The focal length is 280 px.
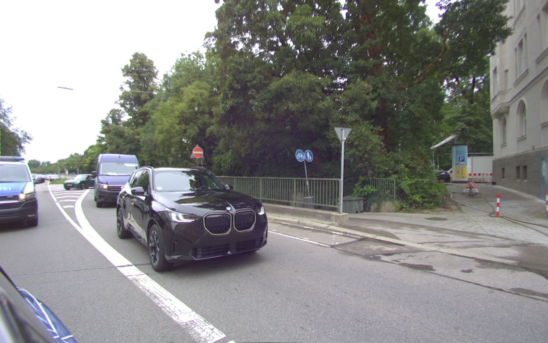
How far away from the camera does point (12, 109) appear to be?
52162mm

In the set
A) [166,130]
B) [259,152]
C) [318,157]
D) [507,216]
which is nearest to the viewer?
[507,216]

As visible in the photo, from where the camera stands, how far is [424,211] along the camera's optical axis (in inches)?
507

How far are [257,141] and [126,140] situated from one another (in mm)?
35879

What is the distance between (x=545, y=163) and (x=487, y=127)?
145ft

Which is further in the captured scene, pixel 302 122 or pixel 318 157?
pixel 318 157

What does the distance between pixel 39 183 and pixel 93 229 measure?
268 centimetres

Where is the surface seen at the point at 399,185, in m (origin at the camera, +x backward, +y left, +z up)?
(-14.24, -6.50, -0.75)

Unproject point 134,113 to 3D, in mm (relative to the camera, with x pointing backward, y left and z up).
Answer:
(-46694, 22141, 9029)

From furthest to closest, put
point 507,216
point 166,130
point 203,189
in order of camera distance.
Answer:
1. point 166,130
2. point 507,216
3. point 203,189

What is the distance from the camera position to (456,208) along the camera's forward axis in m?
13.9

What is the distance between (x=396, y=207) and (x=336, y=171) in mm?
4088

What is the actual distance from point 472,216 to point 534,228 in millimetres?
2777

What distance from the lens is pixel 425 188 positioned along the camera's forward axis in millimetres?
13480

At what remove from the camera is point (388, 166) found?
15.2 meters

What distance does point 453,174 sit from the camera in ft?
98.2

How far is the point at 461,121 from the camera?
42064mm

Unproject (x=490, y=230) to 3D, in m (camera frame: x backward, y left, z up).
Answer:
(-8.12, -6.28, -1.67)

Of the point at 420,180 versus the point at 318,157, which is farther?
the point at 318,157

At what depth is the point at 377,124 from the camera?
16.5 m

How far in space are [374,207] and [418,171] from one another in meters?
2.60

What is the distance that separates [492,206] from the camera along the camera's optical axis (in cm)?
1362

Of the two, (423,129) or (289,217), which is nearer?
(289,217)
